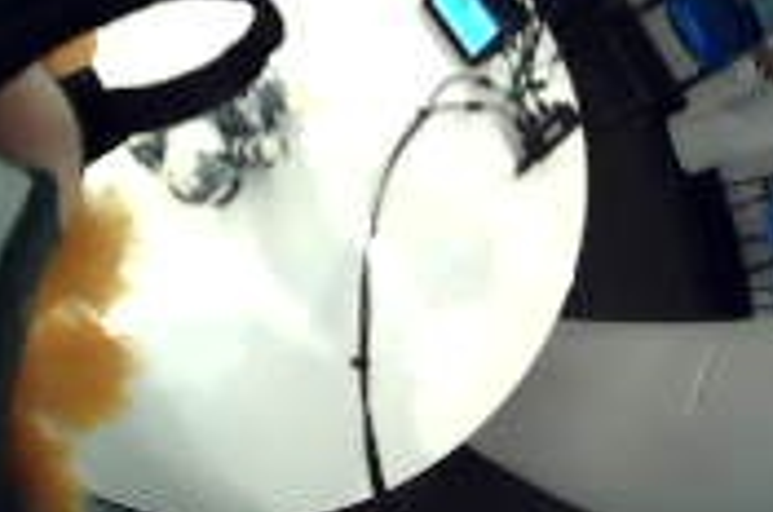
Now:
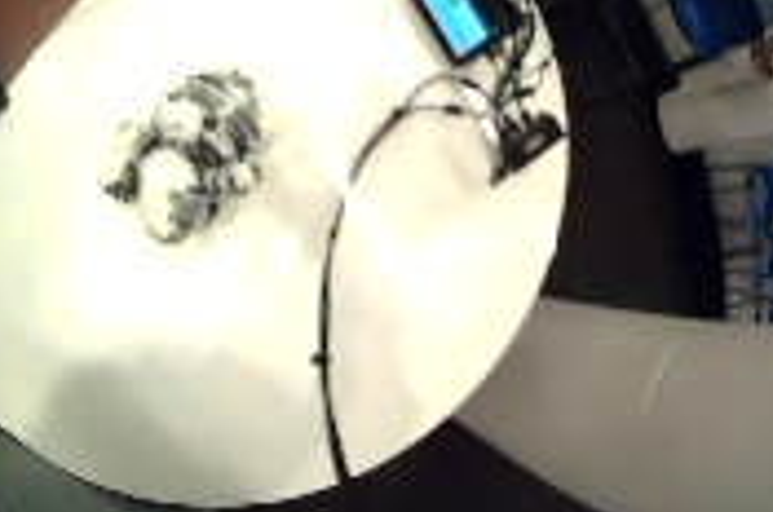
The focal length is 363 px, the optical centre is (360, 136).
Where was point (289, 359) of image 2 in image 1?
[326, 358]
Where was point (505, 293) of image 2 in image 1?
[537, 293]
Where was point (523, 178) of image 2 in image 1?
[545, 170]
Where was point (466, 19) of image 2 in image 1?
[477, 19]
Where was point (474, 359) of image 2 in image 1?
[515, 356]
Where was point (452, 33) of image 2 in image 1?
[465, 33]
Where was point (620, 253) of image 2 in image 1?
[644, 277]
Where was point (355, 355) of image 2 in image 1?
[391, 351]
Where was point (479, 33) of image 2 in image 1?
[491, 30]
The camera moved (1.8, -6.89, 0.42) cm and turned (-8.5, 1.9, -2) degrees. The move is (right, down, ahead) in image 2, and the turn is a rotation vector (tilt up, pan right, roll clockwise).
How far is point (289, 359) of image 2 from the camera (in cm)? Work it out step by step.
In image 1: (326, 358)
Lens distortion: too large to triangulate
Depth by eye ≈ 31.9 cm
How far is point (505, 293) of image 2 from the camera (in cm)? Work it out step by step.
In image 1: (537, 293)
Lens distortion: too large to triangulate
Depth by eye ≈ 41.0 cm
